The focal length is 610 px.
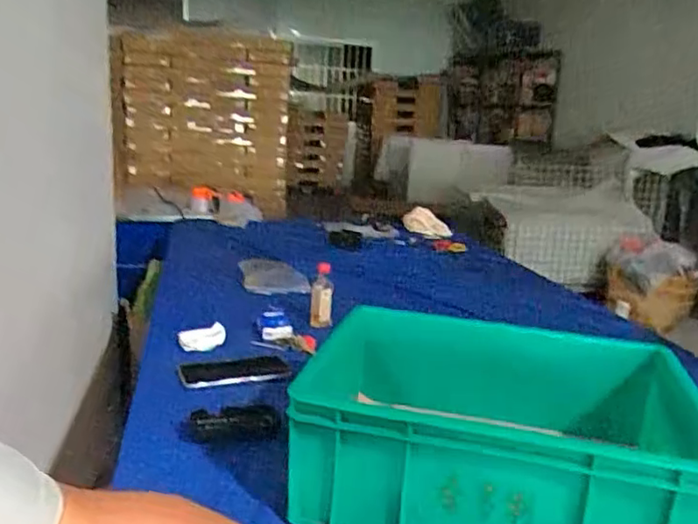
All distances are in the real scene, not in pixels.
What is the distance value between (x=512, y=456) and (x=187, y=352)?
600 mm

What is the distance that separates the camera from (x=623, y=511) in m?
0.524

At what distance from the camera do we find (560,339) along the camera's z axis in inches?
30.36

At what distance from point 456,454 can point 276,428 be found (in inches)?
12.16

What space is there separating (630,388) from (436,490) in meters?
0.328

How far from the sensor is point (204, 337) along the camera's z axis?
100.7cm

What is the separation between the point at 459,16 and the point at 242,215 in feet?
2.935

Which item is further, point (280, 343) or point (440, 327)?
point (280, 343)

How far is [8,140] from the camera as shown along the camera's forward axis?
4.501 ft

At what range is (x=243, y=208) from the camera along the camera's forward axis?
1982 mm

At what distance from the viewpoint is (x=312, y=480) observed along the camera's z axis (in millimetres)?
598

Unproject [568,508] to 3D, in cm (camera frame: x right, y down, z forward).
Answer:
(19.3, 21.7, 53.6)

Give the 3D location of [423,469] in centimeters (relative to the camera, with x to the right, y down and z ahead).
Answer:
(6.8, 18.9, 55.6)

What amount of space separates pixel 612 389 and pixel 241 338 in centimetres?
58.2

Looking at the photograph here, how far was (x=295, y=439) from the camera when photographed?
22.90 inches

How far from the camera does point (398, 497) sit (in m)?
0.576

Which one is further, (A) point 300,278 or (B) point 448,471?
(A) point 300,278

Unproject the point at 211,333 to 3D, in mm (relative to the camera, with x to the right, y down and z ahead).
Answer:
(-229, 119, 1014)

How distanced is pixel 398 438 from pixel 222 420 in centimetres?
32.8

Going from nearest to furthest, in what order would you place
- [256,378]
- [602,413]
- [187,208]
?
[602,413] → [256,378] → [187,208]

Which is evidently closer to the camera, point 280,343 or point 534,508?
point 534,508

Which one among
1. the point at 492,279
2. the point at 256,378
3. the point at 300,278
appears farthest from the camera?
the point at 492,279

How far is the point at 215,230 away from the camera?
188.5 cm
